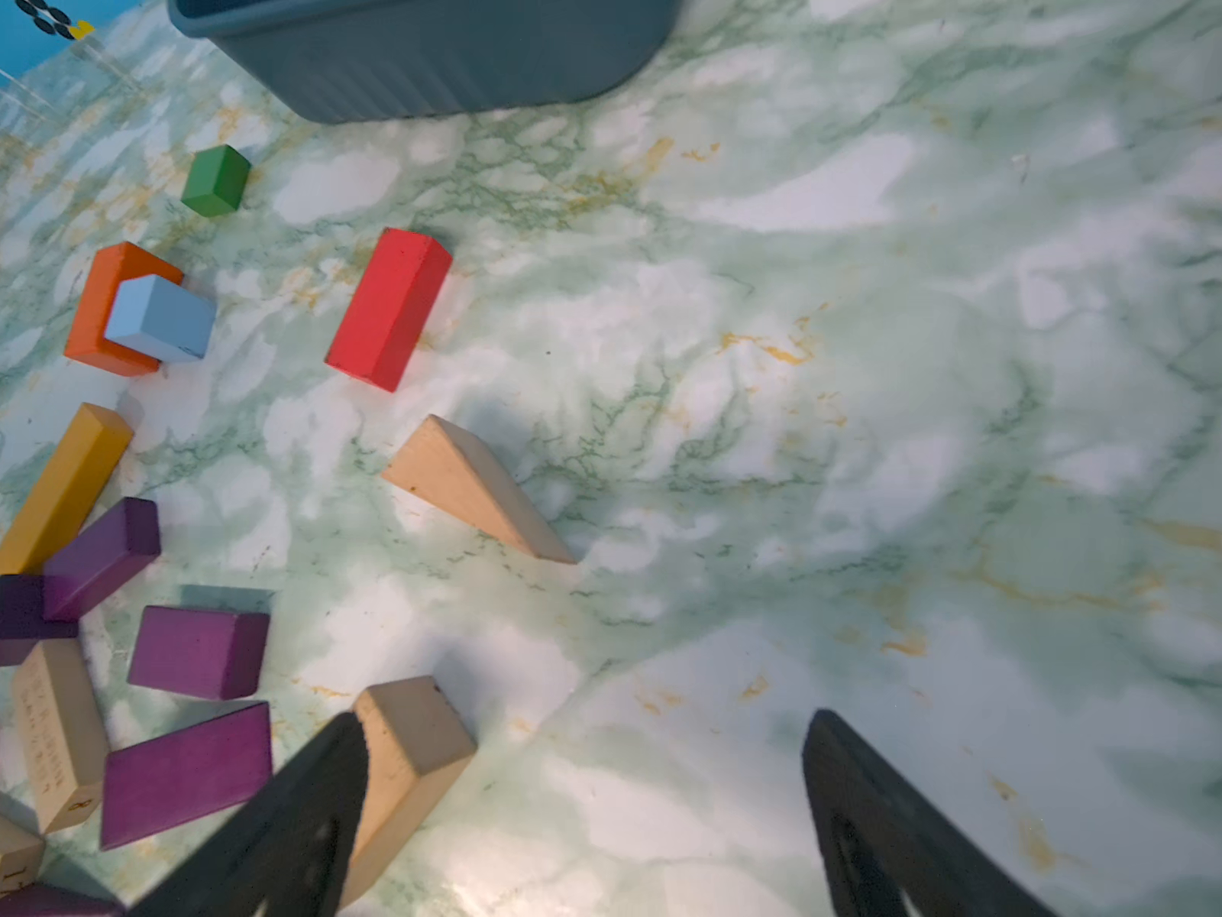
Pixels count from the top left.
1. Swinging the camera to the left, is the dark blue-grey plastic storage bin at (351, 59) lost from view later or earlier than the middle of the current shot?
later
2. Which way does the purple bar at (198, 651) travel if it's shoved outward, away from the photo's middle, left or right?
left
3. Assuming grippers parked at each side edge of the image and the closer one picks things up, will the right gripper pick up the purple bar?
no
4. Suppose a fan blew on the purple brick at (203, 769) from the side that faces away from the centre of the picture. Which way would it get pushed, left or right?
right
